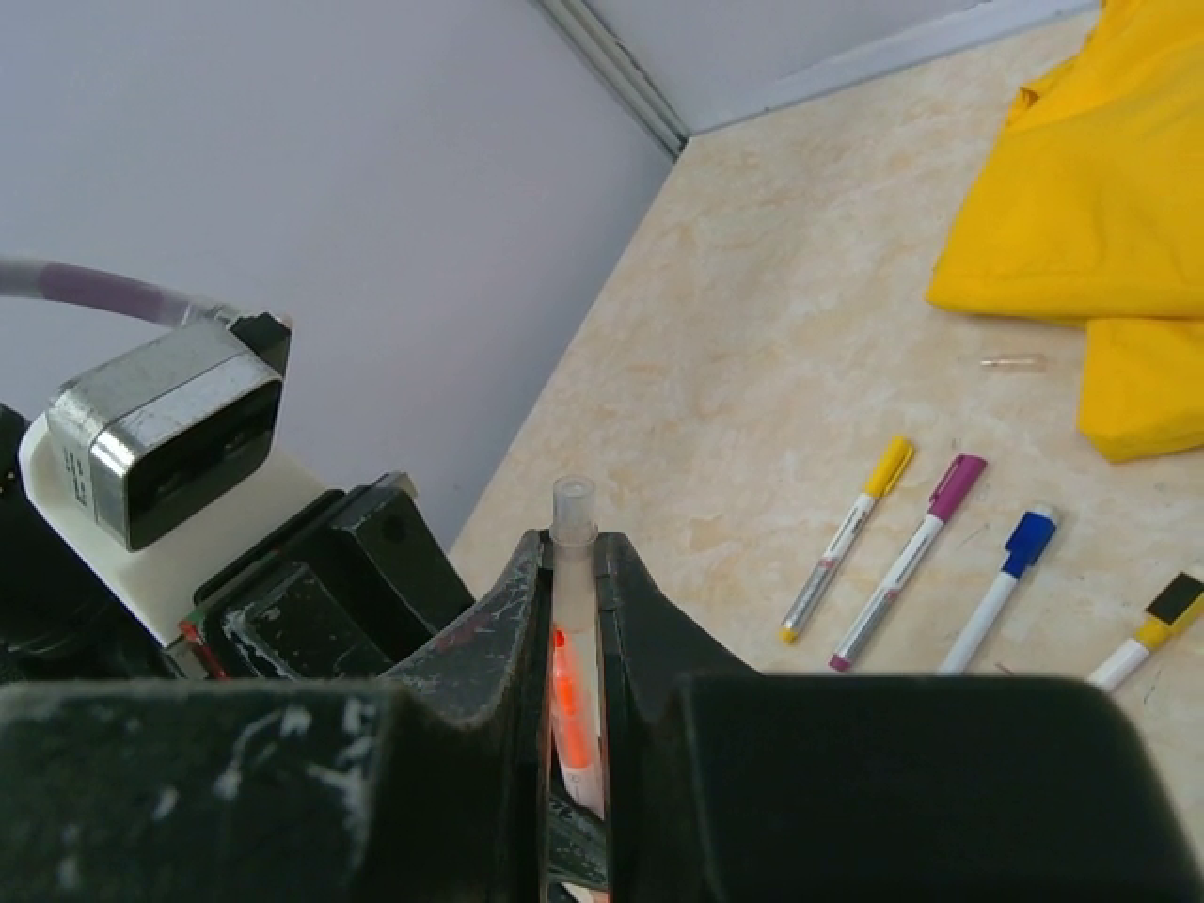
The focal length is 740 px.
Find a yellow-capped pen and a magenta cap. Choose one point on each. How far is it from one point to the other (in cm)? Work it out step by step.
Yellow-capped pen: at (900, 450), depth ≈ 43.7 cm
Magenta cap: at (967, 469), depth ≈ 39.9 cm
Gap across the image ≈ 2.4 cm
Depth gap = 43.7 - 39.9 = 3.8 cm
Total distance = √(gap across the image² + depth gap²) = √(2.4² + 3.8²) = 4.5 cm
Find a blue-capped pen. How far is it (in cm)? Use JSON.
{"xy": [1035, 531], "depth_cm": 35.4}
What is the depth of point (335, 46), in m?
0.70
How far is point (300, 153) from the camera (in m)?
0.70
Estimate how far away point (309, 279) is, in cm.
71.2
